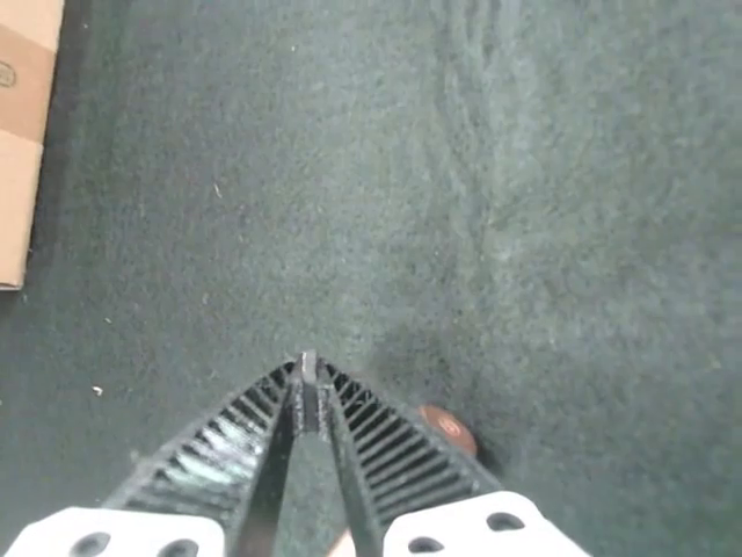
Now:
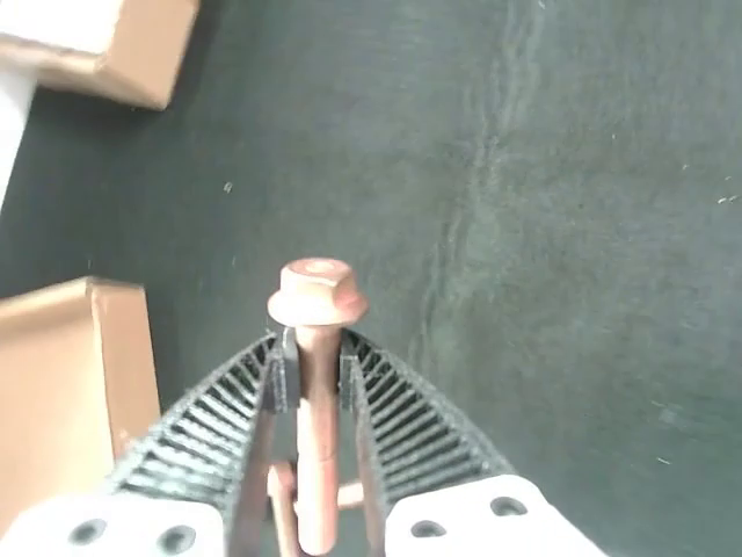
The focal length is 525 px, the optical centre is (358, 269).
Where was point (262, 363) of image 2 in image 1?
on the gripper
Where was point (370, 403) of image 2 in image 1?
on the gripper
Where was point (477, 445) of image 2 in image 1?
on the gripper
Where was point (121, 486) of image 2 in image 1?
on the gripper
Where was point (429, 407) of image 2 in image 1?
on the gripper
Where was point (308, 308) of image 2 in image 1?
out of view
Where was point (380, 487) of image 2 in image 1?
on the gripper
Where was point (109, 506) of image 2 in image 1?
on the gripper
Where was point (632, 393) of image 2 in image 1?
out of view
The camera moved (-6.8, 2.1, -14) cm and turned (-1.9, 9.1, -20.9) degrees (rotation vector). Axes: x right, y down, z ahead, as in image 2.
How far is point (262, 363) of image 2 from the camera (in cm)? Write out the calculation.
In image 1: it moves with the camera, so can't triangulate
Estimated depth ≈ 11.8 cm
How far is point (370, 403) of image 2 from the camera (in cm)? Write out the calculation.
In image 1: it moves with the camera, so can't triangulate
Estimated depth ≈ 10.6 cm
